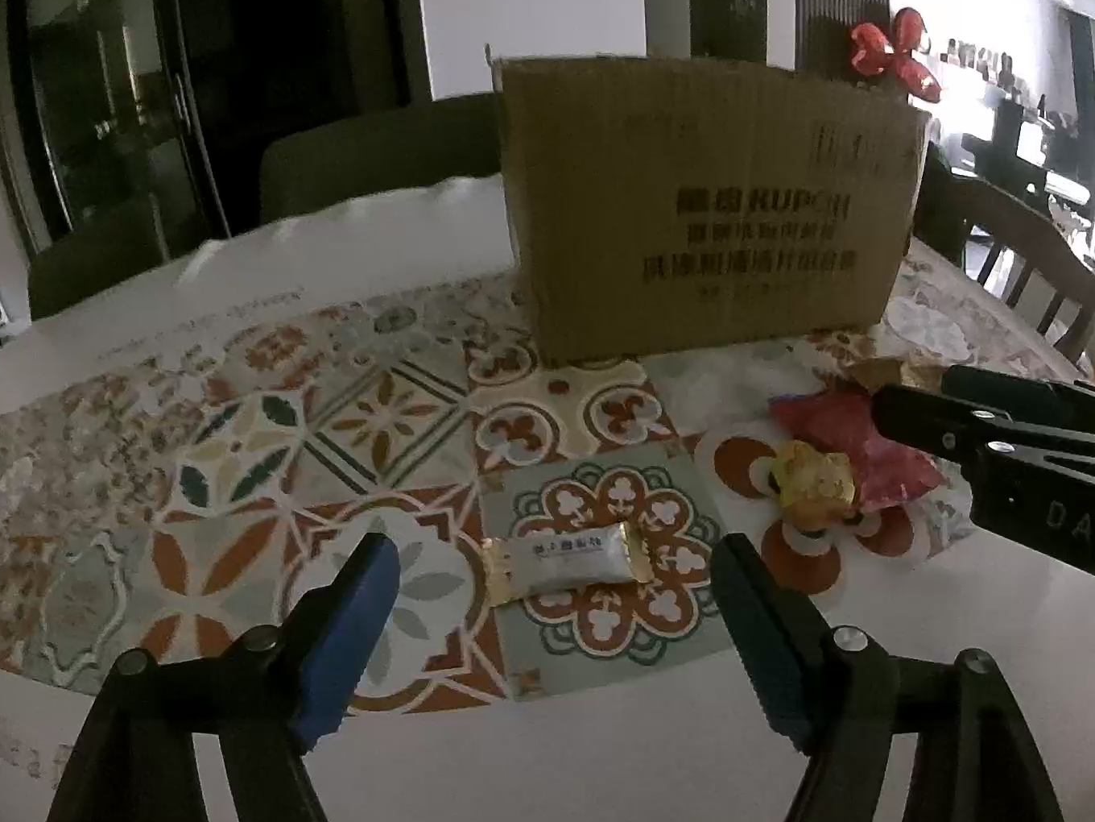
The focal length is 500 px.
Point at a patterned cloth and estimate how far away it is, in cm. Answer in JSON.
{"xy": [239, 459], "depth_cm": 22.6}
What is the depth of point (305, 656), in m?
0.066
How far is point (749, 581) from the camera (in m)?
0.088
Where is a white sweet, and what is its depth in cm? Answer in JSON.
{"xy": [569, 560], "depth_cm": 16.7}
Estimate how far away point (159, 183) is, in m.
1.078
